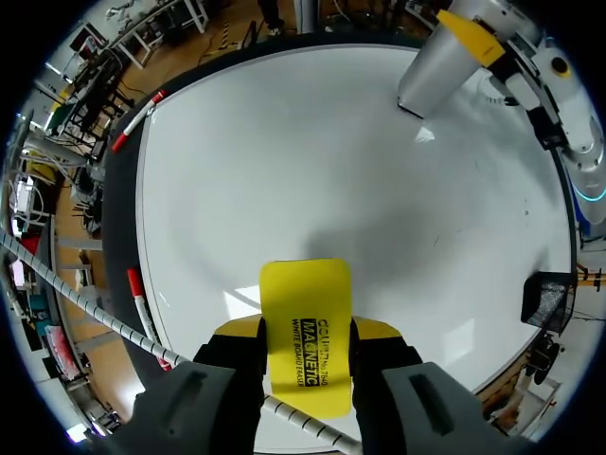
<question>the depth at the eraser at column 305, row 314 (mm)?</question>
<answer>It's about 99 millimeters away.</answer>
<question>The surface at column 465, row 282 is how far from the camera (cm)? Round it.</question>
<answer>Its depth is about 17 centimeters.</answer>
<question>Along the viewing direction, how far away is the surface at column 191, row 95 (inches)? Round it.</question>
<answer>8 inches from the camera.</answer>
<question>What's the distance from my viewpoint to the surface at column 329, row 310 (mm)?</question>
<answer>Approximately 99 millimeters.</answer>
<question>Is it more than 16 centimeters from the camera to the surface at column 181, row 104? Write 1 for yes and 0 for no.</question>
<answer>1</answer>
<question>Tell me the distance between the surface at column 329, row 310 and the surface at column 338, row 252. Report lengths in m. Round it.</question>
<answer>Close to 0.08 meters.</answer>
